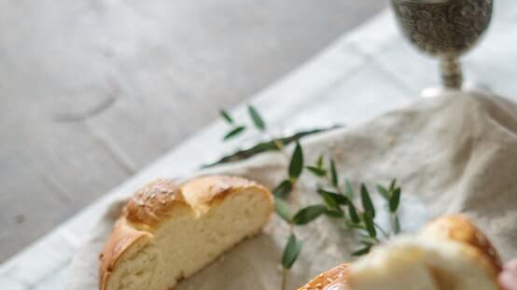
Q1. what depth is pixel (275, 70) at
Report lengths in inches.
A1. It's about 44.2 inches away.

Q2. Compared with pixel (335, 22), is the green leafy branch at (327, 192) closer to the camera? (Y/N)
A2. Y

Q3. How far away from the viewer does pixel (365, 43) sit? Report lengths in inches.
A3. Roughly 43.1 inches.

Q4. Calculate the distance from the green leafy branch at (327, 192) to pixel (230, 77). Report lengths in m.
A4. Straight line: 0.279 metres.

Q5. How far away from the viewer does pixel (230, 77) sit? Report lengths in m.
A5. It's roughly 1.129 metres from the lens.

